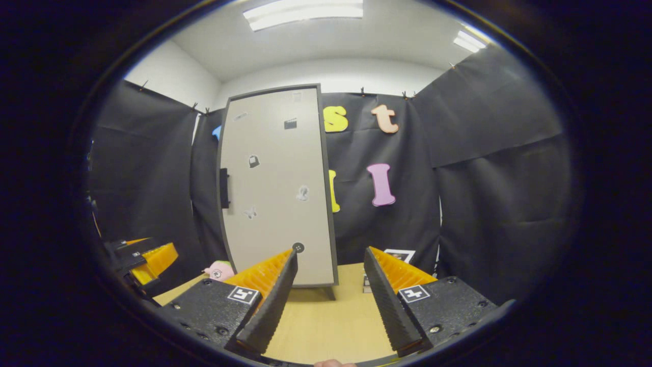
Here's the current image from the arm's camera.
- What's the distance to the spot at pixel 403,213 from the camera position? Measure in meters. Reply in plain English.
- The range from the camera to the spot at pixel 403,213 is 0.999 m.
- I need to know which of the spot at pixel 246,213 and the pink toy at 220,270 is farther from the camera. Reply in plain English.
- Measured from the camera, the farther of the spot at pixel 246,213 and the pink toy at 220,270 is the pink toy at 220,270.
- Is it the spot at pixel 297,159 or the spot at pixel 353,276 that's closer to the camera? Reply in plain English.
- In the depth comparison of the spot at pixel 297,159 and the spot at pixel 353,276, the closer one is the spot at pixel 297,159.
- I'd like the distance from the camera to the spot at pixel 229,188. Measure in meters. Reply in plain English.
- Seen from the camera, the spot at pixel 229,188 lies at a depth of 0.328 m.
